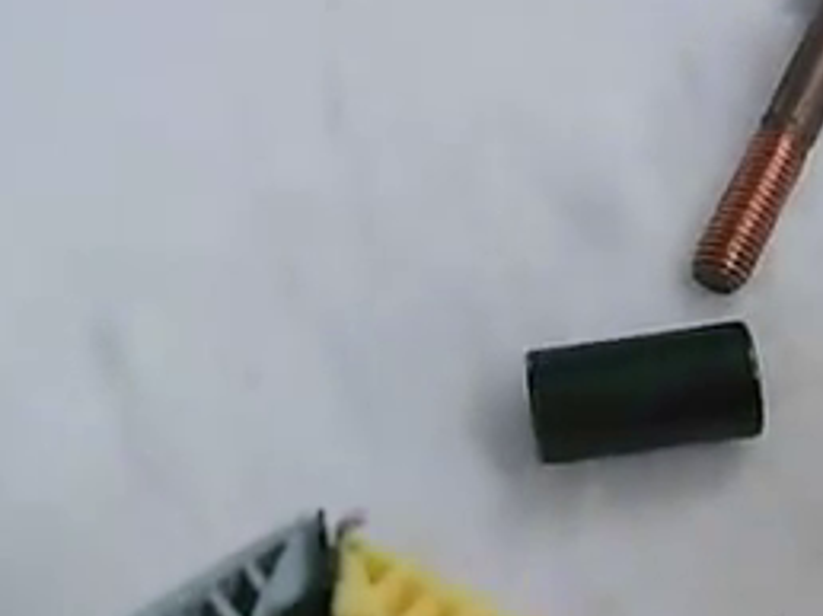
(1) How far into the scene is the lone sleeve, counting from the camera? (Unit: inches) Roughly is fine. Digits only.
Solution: 8
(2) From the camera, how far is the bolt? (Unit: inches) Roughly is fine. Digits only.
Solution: 9
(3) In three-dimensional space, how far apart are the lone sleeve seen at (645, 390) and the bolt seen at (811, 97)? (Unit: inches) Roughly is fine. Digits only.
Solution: 2
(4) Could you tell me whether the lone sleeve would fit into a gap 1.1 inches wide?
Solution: yes
